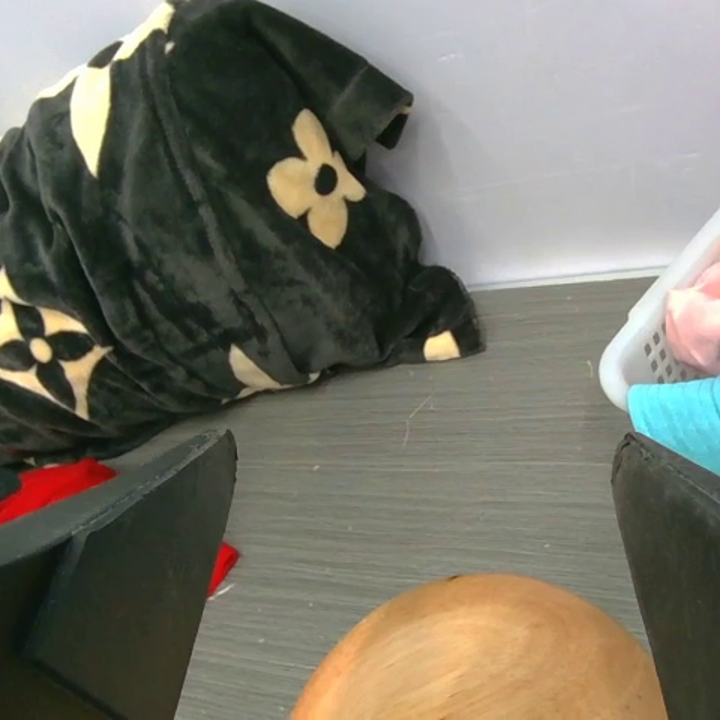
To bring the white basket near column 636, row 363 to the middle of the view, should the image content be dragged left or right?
left
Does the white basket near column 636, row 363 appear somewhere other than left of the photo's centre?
yes
